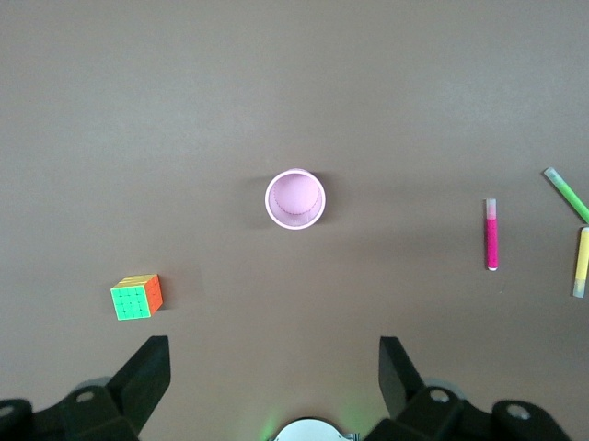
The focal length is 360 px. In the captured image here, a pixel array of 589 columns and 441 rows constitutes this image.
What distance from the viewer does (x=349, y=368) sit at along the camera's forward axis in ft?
2.301

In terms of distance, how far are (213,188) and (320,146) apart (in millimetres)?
203

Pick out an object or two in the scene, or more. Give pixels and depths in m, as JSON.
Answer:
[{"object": "pink cup", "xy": [295, 198], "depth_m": 0.621}, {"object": "pink marker", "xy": [490, 234], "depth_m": 0.635}]

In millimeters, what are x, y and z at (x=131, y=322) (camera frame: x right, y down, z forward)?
(-322, 190, 688)

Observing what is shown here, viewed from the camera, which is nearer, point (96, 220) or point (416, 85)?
point (416, 85)

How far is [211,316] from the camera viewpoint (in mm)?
683

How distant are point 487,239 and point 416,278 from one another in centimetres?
14.5

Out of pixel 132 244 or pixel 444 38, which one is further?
pixel 132 244

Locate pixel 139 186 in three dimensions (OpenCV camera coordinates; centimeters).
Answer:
(-28.1, -6.9, 63.4)

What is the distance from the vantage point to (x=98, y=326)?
0.692 meters

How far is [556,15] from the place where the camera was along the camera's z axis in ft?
1.853

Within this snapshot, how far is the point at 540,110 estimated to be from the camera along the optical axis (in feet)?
1.954

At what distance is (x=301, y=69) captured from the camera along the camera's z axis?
58.9 cm

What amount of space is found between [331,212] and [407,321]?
0.257m

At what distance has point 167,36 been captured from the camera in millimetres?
582

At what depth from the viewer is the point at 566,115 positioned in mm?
596

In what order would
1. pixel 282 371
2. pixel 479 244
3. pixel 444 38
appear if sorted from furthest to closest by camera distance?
pixel 282 371, pixel 479 244, pixel 444 38

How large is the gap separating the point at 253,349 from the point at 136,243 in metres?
0.301
